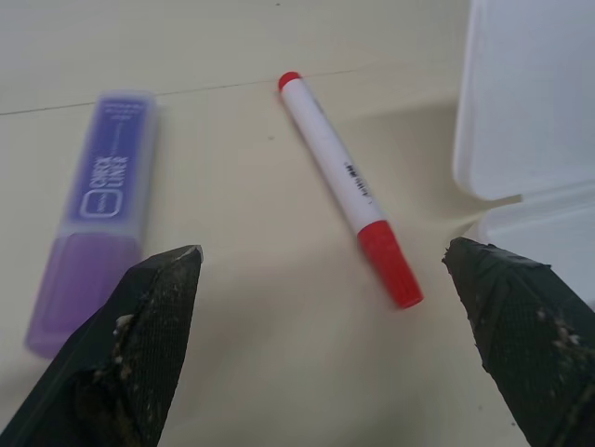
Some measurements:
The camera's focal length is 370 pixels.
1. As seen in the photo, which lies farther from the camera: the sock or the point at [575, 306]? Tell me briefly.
I can't find the sock in this picture.
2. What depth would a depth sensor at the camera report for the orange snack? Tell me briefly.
I can't find the orange snack in this picture.
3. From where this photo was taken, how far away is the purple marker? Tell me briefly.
Depth: 128 mm.
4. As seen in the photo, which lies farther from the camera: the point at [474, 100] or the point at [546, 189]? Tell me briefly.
Looks like the point at [546, 189].
